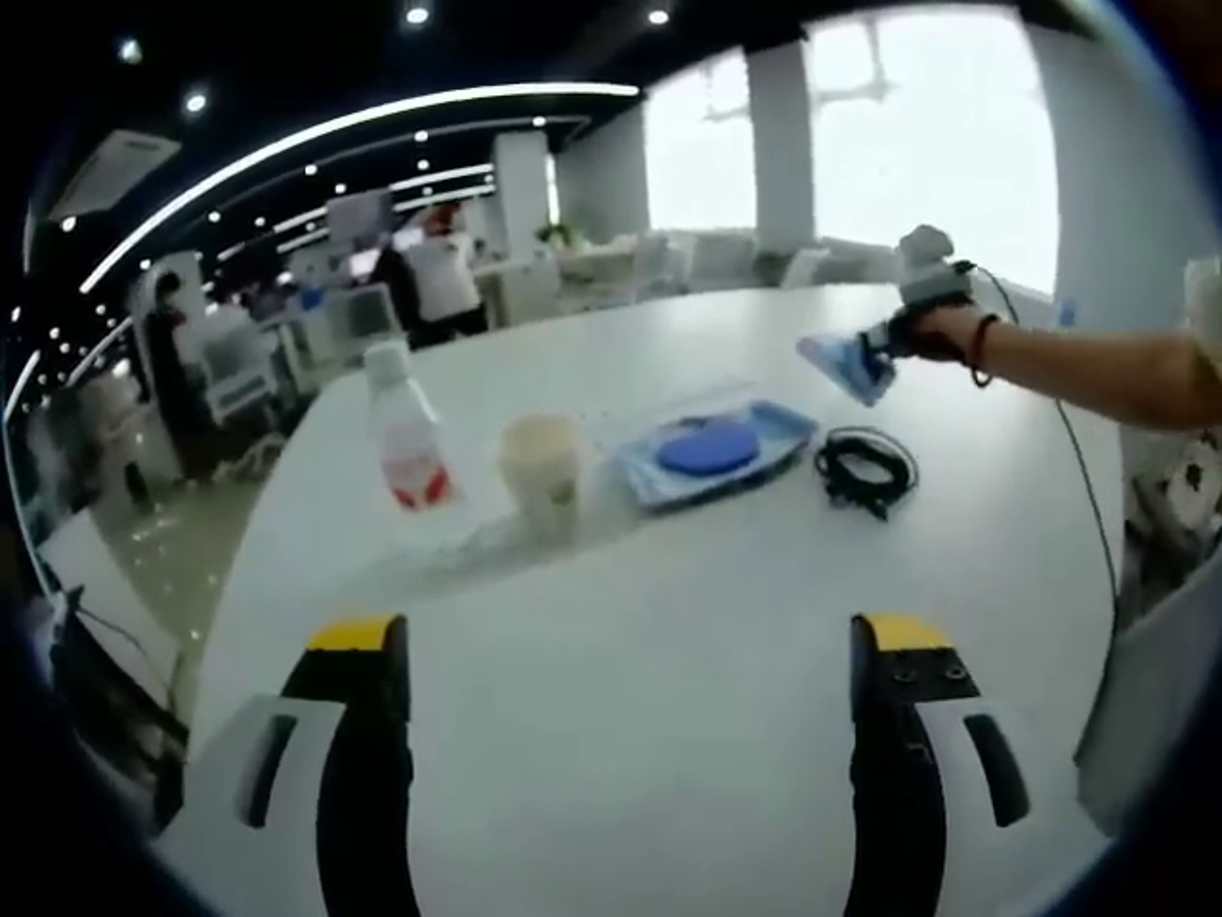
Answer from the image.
the cup at (541, 463) width (real) - 2.2 inches
more distant: the bottle at (413, 467) or the blue disc at (711, 449) - The blue disc
the cup at (541, 463) distance to camera - 11.2 inches
the cup at (541, 463) longest dimension - 3.9 inches
